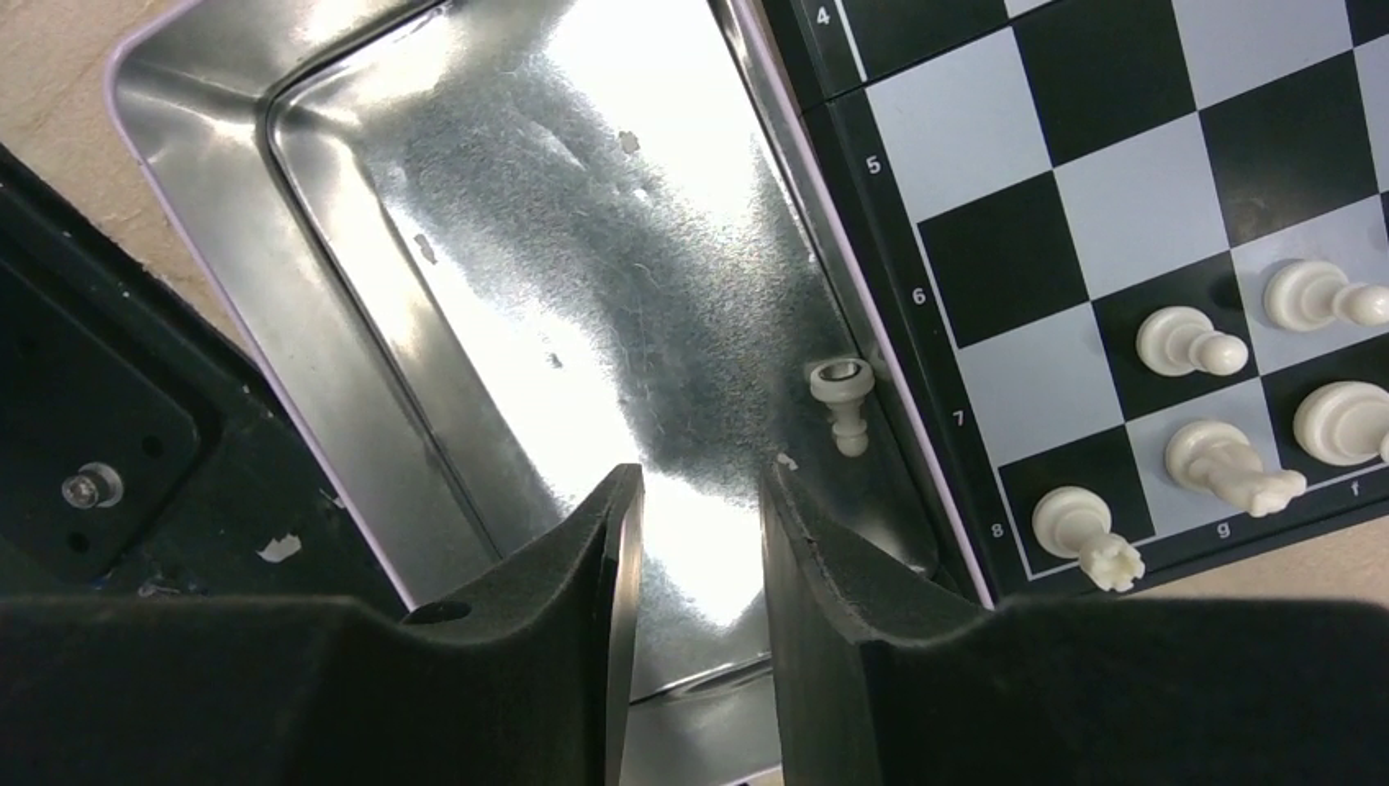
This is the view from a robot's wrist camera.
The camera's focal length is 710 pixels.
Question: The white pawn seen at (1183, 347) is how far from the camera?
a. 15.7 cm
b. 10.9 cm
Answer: a

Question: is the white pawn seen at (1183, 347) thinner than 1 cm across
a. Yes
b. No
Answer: b

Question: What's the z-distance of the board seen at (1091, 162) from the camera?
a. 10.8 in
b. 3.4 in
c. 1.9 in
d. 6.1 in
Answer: d

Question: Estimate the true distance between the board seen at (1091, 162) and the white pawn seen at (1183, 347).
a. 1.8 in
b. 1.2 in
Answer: a

